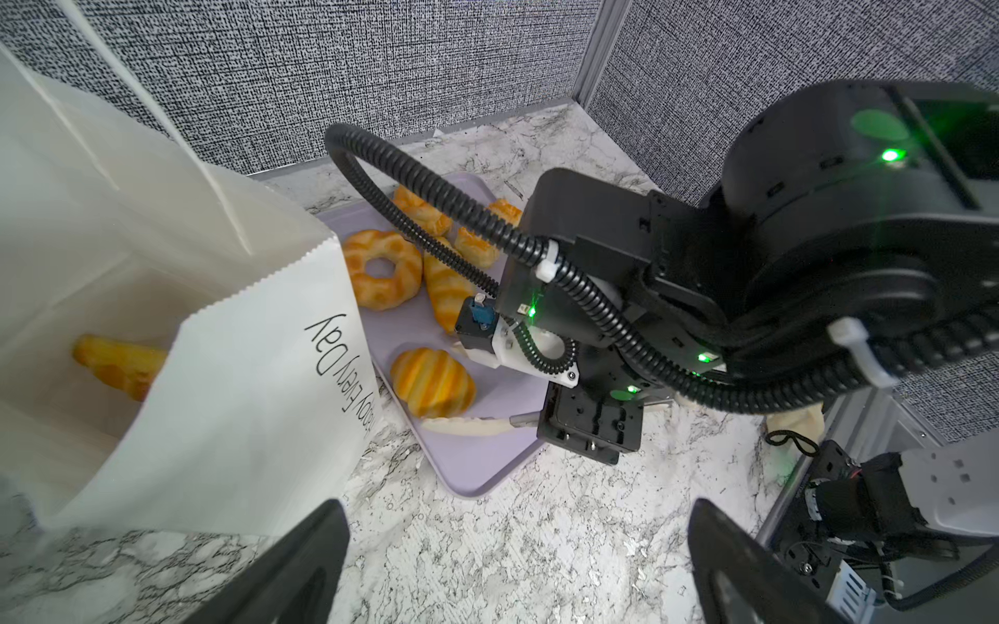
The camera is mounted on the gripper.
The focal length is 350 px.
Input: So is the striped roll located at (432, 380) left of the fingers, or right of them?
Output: left
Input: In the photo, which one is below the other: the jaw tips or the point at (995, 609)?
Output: the point at (995, 609)
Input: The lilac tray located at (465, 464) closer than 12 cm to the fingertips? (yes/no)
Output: no
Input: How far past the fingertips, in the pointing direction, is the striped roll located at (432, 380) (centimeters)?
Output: 23.3 cm
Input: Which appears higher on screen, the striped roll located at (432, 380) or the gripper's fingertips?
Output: the striped roll located at (432, 380)
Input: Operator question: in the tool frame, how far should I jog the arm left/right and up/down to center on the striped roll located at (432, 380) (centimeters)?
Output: 8.1 cm to the left / 12.6 cm down
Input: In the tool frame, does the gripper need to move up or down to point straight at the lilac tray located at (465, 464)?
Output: down
